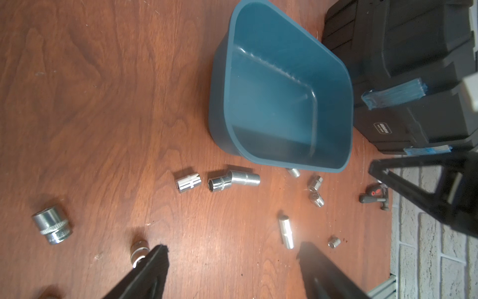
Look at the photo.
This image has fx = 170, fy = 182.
The squat chrome socket at (50, 219) within 60 millimetres of the fingers' ends? Return a boolean.
False
